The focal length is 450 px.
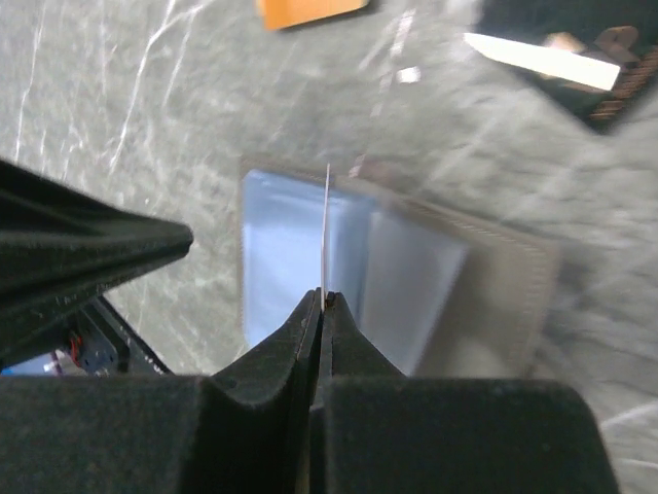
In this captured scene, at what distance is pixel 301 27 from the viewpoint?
19.3cm

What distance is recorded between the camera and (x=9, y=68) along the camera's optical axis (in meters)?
0.404

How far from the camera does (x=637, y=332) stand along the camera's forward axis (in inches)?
5.40

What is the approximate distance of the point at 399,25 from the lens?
165 millimetres

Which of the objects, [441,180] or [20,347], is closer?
[441,180]

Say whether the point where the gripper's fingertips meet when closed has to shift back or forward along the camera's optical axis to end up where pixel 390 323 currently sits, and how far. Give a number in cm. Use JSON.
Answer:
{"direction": "forward", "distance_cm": 4.2}

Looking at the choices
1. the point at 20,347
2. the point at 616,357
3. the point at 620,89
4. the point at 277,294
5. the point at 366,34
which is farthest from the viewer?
the point at 20,347

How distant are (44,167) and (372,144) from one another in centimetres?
35.1

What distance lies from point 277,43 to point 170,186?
4.86 inches

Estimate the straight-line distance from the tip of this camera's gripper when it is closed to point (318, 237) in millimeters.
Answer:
43

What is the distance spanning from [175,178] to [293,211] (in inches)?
4.72

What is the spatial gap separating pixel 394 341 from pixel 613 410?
0.272 ft

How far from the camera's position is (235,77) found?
22.5 cm

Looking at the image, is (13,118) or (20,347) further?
(13,118)

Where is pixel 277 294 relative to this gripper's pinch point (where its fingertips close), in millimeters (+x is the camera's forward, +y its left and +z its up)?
(69, 24, -5)

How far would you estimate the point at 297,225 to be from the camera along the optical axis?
7.59 inches

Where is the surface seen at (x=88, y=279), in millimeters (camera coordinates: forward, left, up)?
(155, 83, -11)

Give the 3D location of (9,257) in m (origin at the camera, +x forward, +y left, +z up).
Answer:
(0.131, 0.092, -0.003)

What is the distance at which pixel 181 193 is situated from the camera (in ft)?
0.911

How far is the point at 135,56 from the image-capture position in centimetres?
27.6

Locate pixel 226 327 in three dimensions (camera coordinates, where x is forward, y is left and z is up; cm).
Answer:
(27.9, 6.3, -5.0)

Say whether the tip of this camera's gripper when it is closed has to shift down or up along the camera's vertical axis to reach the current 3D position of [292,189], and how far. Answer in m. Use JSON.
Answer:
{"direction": "up", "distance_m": 0.042}

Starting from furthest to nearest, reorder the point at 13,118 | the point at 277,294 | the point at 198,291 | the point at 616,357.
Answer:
the point at 13,118 > the point at 198,291 > the point at 277,294 > the point at 616,357

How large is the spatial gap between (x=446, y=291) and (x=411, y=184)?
0.044m

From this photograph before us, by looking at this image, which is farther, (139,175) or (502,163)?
(139,175)

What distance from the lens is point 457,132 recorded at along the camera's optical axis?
0.525ft

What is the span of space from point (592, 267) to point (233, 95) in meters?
0.181
